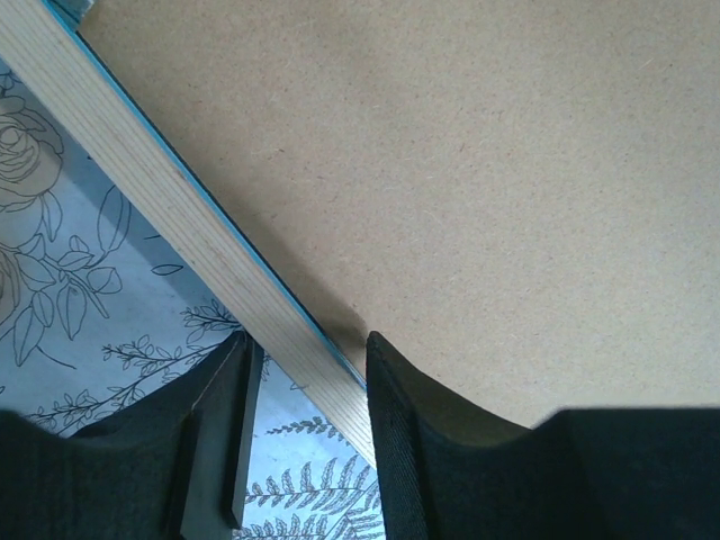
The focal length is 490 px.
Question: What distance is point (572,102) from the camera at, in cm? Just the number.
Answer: 14.6

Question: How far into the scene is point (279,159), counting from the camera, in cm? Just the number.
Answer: 12.8

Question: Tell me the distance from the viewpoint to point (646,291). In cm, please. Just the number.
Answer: 17.8

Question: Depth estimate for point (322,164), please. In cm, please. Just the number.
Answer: 13.2

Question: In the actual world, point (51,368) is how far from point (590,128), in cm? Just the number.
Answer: 17.7

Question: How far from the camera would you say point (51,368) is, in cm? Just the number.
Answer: 13.8

